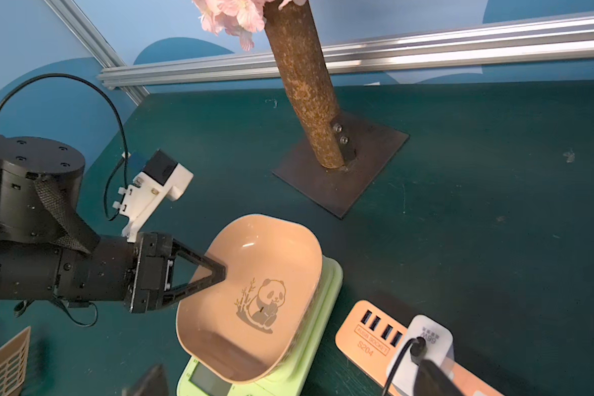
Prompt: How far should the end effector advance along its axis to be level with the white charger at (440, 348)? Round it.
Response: about 11 cm

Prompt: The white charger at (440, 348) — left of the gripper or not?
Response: no

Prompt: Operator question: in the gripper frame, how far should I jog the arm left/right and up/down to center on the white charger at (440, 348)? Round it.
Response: 10 cm to the right, 11 cm down

